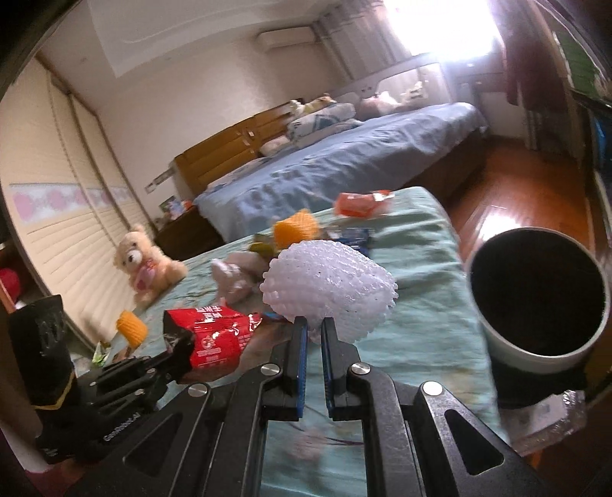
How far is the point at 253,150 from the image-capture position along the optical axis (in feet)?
7.794

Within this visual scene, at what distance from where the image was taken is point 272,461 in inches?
5.50

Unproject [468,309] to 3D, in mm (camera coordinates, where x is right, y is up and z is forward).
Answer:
(144, -42, 180)

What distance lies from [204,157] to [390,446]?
2.675 metres

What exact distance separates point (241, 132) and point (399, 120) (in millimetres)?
1887

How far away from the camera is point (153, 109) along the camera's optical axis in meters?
1.762

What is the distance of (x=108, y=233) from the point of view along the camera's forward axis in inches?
39.05

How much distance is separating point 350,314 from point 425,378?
0.091 m

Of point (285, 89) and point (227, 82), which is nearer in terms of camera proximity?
point (227, 82)

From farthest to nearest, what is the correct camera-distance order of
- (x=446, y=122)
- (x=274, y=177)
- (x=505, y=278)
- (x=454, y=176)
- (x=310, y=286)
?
(x=454, y=176)
(x=446, y=122)
(x=274, y=177)
(x=505, y=278)
(x=310, y=286)

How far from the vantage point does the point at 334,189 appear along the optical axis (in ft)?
2.324

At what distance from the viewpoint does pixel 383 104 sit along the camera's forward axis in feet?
5.914

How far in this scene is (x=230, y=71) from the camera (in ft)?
6.586

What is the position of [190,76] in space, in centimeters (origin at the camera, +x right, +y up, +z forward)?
(-138.8, 216.1, 181.4)

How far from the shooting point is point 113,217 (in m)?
1.206

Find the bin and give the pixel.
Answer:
(509, 355)

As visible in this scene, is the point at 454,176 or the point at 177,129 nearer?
the point at 454,176

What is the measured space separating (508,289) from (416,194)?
229mm
